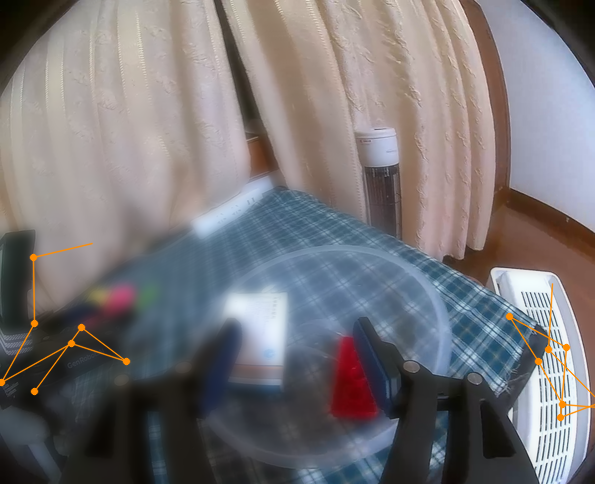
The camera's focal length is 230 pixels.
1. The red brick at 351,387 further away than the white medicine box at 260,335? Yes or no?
no
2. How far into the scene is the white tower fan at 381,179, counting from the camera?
Depth: 0.579m.
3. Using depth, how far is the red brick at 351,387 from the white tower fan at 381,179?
Straight line: 0.576m.
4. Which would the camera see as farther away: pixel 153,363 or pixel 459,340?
It would be pixel 153,363.
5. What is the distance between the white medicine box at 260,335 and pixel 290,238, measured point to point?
Just about 0.202m.
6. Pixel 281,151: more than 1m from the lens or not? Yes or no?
no
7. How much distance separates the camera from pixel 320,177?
Maybe 0.591m.
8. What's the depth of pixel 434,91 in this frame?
I'd say 0.591m.
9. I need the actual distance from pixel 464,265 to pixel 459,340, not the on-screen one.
Roughly 1.294m.
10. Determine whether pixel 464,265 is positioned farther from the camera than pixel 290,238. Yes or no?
yes
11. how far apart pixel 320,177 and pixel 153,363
I get 0.565m.
